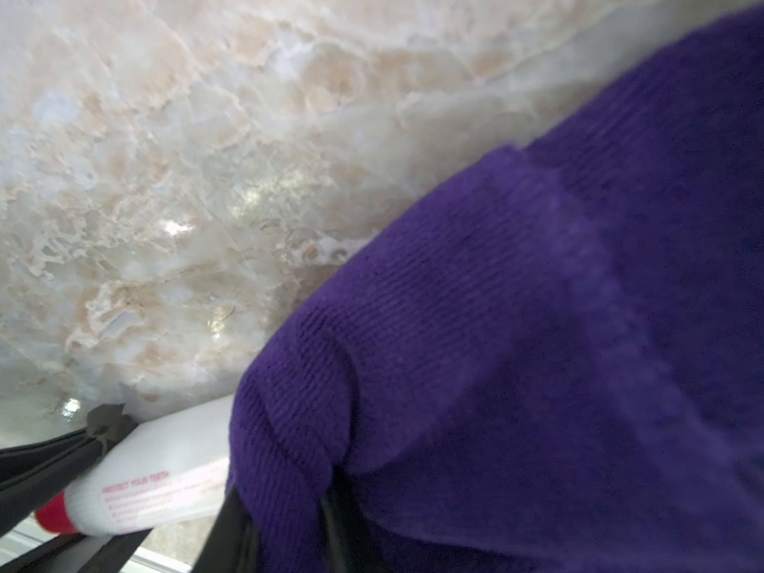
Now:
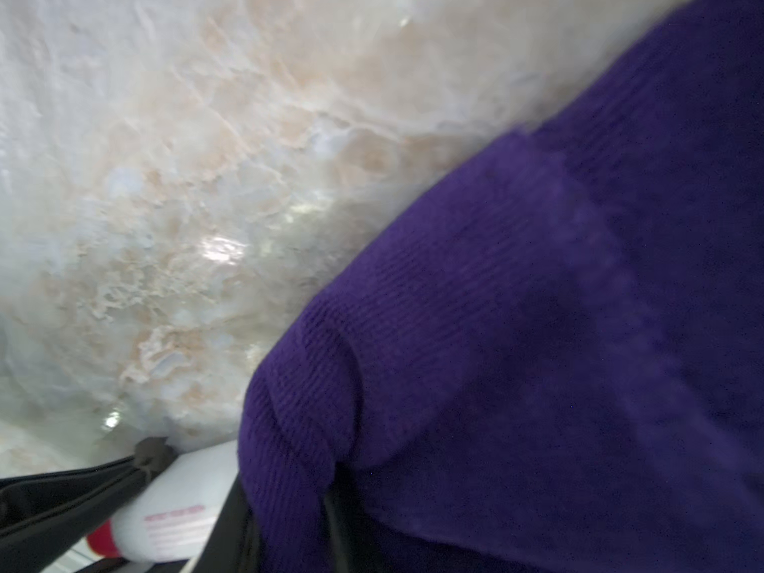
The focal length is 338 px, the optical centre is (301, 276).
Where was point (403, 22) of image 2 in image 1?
out of view
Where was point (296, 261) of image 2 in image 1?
[257, 201]
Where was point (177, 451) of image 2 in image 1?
[136, 419]
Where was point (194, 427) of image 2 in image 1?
[151, 392]
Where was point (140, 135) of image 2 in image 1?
[73, 50]
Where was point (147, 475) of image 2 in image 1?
[103, 445]
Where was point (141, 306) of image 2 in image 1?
[85, 259]
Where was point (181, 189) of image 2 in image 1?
[125, 117]
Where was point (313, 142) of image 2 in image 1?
[274, 59]
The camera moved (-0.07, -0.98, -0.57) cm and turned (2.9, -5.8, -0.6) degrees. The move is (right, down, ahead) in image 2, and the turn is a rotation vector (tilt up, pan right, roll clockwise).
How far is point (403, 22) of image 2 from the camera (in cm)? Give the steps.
Match in image 1: out of view, so can't triangulate
Estimated depth ≈ 6.6 cm
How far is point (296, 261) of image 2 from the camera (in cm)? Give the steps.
Match in image 1: (257, 201)
Lens distortion: small
With the camera's turn undone = (257, 201) rotated by (-2.9, 5.8, 0.6) degrees = (292, 219)
Disparity in y = 219 - 261 = -42 px
Pixels from centre = 219 - 276 = -57 px
Depth = (focal length × move down - pixels from centre × move ahead) / disparity = (338 × (-0.98) - (-57) × (-0.57)) / (-42) = (-331.24 - 32.49) / (-42) = -363.73 / (-42) = 8.7 cm
